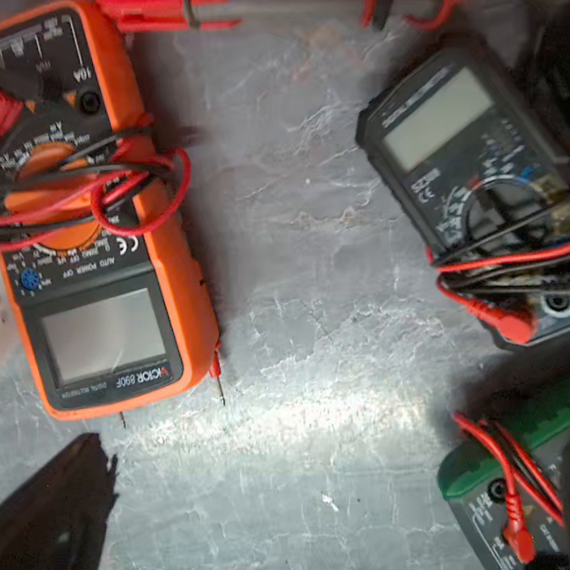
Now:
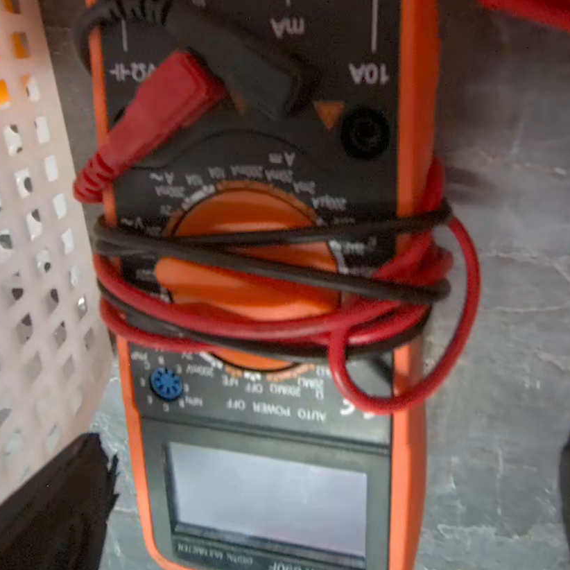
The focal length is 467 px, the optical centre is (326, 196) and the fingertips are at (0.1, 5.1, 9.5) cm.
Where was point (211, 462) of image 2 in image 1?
[65, 321]
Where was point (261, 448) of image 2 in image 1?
[88, 299]
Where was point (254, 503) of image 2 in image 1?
[94, 341]
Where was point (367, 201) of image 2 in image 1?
[99, 132]
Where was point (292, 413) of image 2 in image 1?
[97, 265]
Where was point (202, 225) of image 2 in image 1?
[25, 172]
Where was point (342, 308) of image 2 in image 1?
[96, 184]
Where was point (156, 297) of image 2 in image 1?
[6, 215]
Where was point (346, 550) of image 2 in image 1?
[154, 353]
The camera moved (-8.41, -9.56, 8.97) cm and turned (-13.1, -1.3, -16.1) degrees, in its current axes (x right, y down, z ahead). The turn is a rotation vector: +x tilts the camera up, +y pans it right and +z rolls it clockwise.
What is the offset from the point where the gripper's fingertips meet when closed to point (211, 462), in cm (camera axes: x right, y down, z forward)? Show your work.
Match in image 1: (65, 321)
Lens distortion: small
With the camera's turn undone = (65, 321) rotated by (13.1, 1.3, 16.1) degrees = (74, 139)
Shift in y = 139 - 462 = -323 px
Pixels from centre = 139 - 196 = -57 px
Depth = (focal length · move down - pixels from centre · move ahead) / shift = (467 · (-9.56) - (-57) · 8.97) / (-323) = (-4464.52 - (-511.29)) / (-323) = -3953.23 / (-323) = 12.2 cm
Right of the camera ≈ -3.0 cm
Down from the camera ≈ 6.5 cm
From the fingertips = (right, down, depth) - fingertips = (-3.0, 6.5, 12.2) - (0.1, 5.1, 9.5) = (-3.1, 1.4, 2.7) cm
Would the fingertips close on that exact spot? no
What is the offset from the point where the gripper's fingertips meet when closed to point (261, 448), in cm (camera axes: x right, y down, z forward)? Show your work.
Match in image 1: (88, 299)
Lens distortion: small
With the camera's turn undone = (88, 299) rotated by (13.1, 1.3, 16.1) degrees = (99, 125)
Shift in y = 125 - 448 = -323 px
Pixels from centre = 125 - 196 = -71 px
Depth = (focal length · move down - pixels from centre · move ahead) / shift = (467 · (-9.56) - (-71) · 8.97) / (-323) = (-4464.52 - (-636.87)) / (-323) = -3827.65 / (-323) = 11.9 cm
Right of the camera ≈ -1.7 cm
Down from the camera ≈ 6.1 cm
From the fingertips = (right, down, depth) - fingertips = (-1.7, 6.1, 11.9) - (0.1, 5.1, 9.5) = (-1.8, 1.0, 2.4) cm
Would the fingertips close on that exact spot? no
